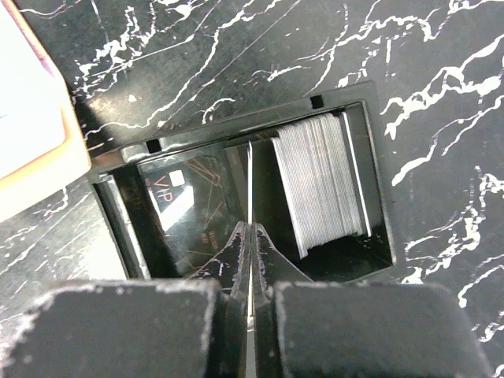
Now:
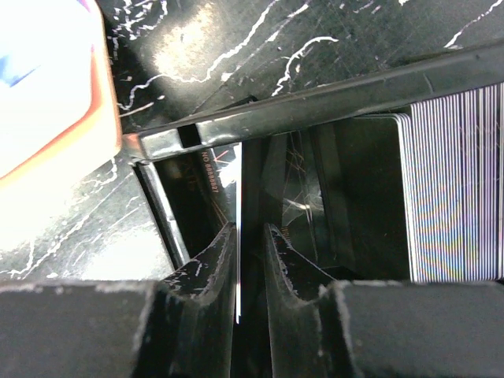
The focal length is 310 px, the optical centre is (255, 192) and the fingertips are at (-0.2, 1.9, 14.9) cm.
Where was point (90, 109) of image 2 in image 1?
[63, 140]
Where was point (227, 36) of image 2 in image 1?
[162, 97]
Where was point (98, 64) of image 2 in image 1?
[65, 112]
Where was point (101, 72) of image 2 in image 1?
[68, 117]
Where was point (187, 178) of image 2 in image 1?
[133, 200]
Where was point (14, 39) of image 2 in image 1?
out of view
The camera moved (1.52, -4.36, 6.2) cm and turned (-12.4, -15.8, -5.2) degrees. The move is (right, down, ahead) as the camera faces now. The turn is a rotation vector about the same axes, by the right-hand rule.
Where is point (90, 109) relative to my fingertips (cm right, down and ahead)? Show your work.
Same point in image 1: (63, 140)
Lens distortion: small
Without the rotation = (63, 140) rotated by (12.4, 15.8, 5.2) degrees = (166, 65)
Parallax in x = 166 - 90 = 76 px
Pixels from centre = 166 - 255 = -89 px
Depth = (focal length * move right - pixels from centre * move ahead) / parallax = (310 * 1.52 - (-89) * 6.2) / 76 = (471.2 - (-551.8)) / 76 = 1023 / 76 = 13.5 cm
Right of the camera = (x - centre x) * depth / focal length = (90 - 255) * 13.5 / 310 = -7.2 cm
Down from the camera = (y - centre y) * depth / focal length = (109 - 192) * 13.5 / 310 = -3.6 cm
Offset = (right, down, depth) - fingertips = (-7.2, -3.6, 13.5) - (-0.2, 1.9, 14.9) = (-7.0, -5.5, -1.4) cm
Between the fingers? no
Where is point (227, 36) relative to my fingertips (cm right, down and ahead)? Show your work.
Same point in image 1: (162, 97)
Lens distortion: small
Without the rotation = (162, 97) rotated by (12.4, 15.8, 5.2) degrees = (258, 18)
Parallax in x = 258 - 227 = 31 px
Pixels from centre = 258 - 255 = 3 px
Depth = (focal length * move right - pixels from centre * move ahead) / parallax = (310 * 1.52 - 3 * 6.2) / 31 = (471.2 - 18.6) / 31 = 452.6 / 31 = 14.6 cm
Right of the camera = (x - centre x) * depth / focal length = (227 - 255) * 14.6 / 310 = -1.3 cm
Down from the camera = (y - centre y) * depth / focal length = (36 - 192) * 14.6 / 310 = -7.3 cm
Offset = (right, down, depth) - fingertips = (-1.3, -7.3, 14.6) - (-0.2, 1.9, 14.9) = (-1.1, -9.2, -0.3) cm
Between the fingers? no
